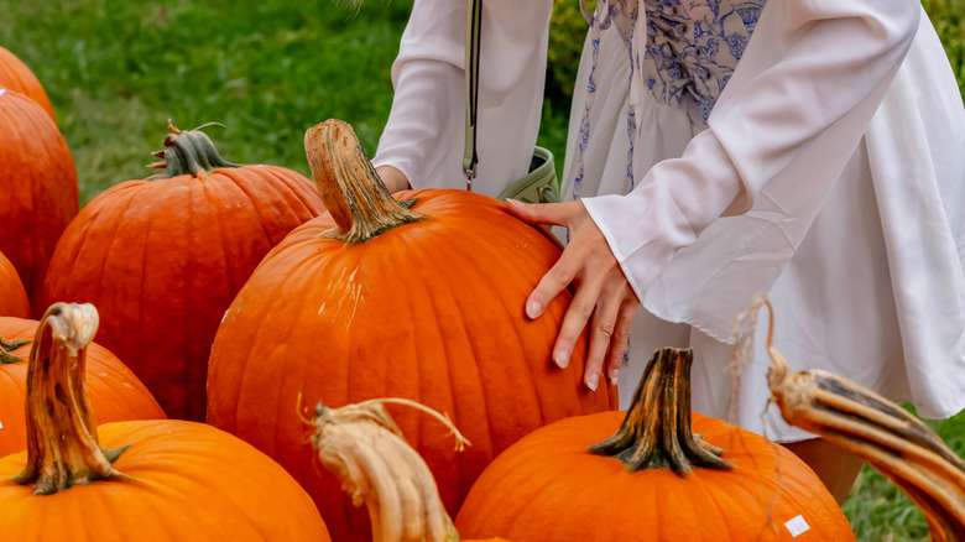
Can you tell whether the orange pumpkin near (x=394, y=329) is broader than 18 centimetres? yep
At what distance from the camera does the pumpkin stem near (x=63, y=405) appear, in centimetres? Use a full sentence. From the lens, the pumpkin stem near (x=63, y=405) is about 112.6 centimetres away.
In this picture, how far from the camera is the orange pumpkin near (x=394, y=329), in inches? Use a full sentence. The camera sees the orange pumpkin near (x=394, y=329) at a depth of 53.0 inches.
